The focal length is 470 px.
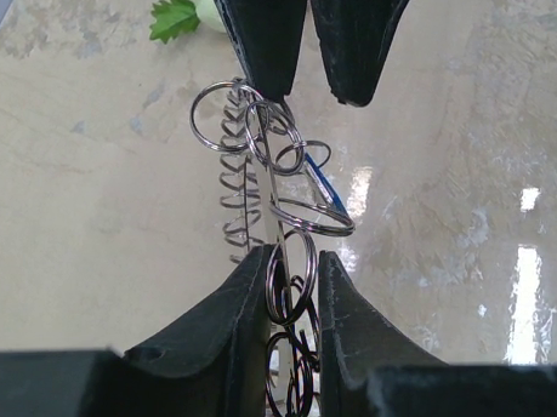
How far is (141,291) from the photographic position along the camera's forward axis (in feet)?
1.539

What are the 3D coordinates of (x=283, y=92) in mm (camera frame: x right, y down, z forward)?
(2, -36, 146)

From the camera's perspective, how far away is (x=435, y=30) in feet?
1.595

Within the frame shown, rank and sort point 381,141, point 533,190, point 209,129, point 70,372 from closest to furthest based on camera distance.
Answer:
point 70,372
point 533,190
point 381,141
point 209,129

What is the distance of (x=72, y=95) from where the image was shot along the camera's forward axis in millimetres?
570

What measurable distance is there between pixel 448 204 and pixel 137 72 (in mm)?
381

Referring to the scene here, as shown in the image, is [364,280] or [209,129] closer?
[364,280]

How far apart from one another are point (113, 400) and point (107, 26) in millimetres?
639

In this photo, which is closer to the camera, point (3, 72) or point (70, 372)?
point (70, 372)

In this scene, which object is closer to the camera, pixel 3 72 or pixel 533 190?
pixel 533 190

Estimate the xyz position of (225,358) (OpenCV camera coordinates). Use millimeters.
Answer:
(-8, 22, 73)

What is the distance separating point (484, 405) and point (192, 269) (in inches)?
17.51

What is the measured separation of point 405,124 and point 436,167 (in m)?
0.055

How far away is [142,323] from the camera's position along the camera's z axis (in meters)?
0.458

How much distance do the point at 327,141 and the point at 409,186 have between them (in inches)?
3.74

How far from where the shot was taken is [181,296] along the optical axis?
458mm

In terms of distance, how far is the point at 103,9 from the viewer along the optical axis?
0.606 metres

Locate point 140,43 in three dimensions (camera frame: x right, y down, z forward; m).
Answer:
(-0.166, -0.199, 0.573)

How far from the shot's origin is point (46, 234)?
51.5 cm

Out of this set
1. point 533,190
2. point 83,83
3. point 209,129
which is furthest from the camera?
point 83,83

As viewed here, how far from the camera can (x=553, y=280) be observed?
15.09 inches

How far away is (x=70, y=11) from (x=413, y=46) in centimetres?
43.9

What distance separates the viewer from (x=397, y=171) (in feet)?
1.464
